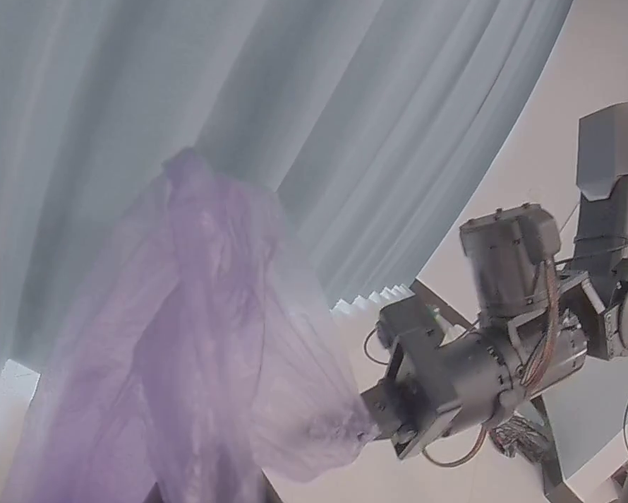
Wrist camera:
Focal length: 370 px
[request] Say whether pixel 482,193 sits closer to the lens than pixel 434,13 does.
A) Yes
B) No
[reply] B) No
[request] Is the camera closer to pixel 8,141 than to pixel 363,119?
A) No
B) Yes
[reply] B) Yes
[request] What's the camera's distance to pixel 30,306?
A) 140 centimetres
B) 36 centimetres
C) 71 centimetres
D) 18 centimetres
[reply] B) 36 centimetres
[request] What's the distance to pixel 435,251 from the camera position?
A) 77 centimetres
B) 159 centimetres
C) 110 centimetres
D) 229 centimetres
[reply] D) 229 centimetres
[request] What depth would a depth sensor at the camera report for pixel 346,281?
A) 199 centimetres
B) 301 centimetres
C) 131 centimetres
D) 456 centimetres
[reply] C) 131 centimetres
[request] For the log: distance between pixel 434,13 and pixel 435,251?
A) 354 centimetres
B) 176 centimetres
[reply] B) 176 centimetres
